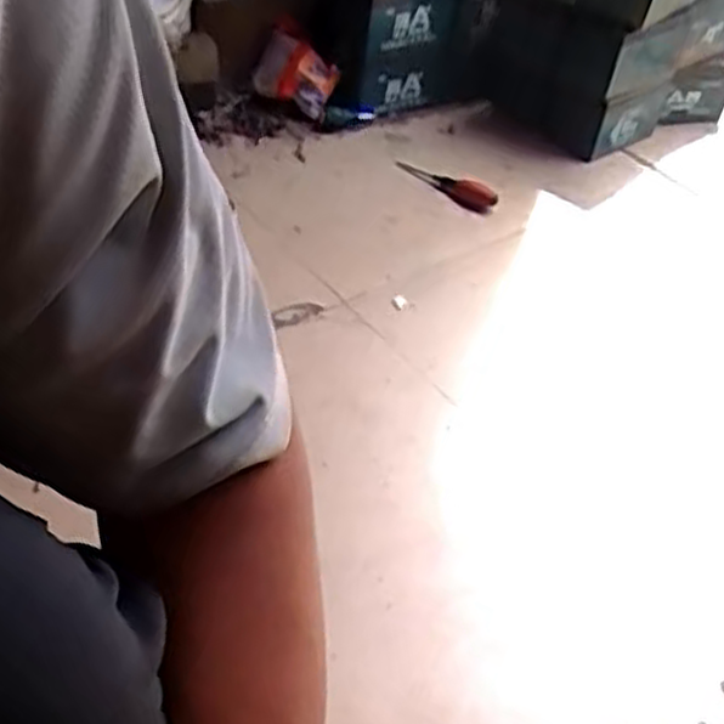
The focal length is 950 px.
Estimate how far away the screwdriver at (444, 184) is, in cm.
133.9
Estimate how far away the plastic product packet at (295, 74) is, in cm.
145.0
